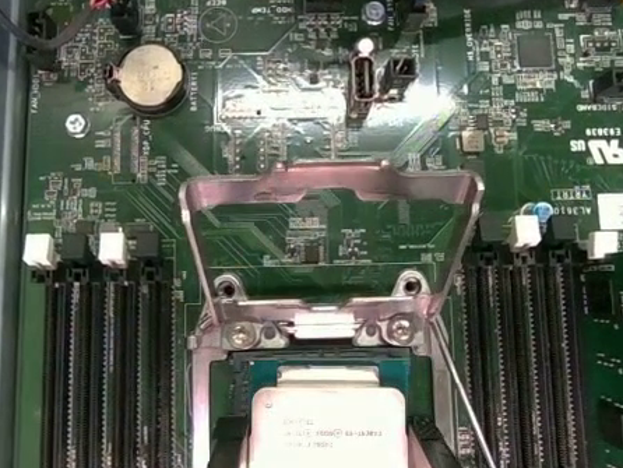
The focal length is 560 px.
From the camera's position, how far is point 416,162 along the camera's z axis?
17.3 centimetres

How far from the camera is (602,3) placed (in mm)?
177

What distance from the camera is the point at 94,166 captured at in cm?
16.9

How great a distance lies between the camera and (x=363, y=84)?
0.163m

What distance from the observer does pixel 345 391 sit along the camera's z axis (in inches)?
6.07

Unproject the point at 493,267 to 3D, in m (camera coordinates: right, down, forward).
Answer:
(0.054, 0.010, 0.167)

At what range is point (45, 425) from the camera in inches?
6.27

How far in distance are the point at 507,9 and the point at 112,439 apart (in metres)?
0.181

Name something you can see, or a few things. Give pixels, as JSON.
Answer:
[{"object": "cpu cover", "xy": [327, 179]}]

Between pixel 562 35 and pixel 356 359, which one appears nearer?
pixel 356 359

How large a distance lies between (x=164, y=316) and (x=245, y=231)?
0.035 m

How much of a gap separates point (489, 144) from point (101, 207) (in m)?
0.122

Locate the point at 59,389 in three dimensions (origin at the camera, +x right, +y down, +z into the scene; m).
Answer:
(-0.073, 0.045, 0.159)

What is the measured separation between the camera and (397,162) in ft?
0.569

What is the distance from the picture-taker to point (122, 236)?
150mm
